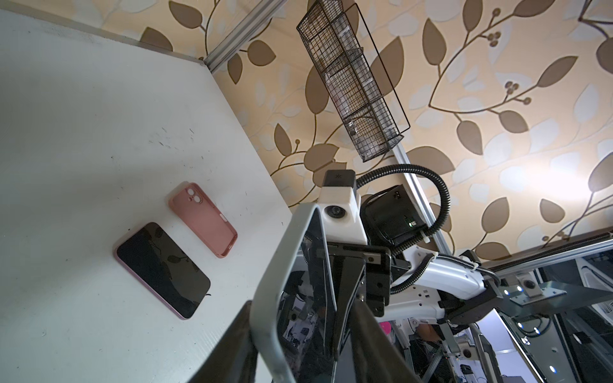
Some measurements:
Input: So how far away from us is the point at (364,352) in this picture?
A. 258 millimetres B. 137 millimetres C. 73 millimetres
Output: C
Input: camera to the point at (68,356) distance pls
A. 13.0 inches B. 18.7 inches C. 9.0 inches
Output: C
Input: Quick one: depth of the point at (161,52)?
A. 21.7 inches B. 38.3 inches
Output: A
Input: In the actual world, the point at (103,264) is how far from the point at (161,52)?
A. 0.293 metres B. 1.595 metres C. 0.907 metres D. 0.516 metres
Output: D
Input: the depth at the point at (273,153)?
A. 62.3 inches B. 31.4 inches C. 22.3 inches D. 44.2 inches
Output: B
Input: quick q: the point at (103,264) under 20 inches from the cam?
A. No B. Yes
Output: B
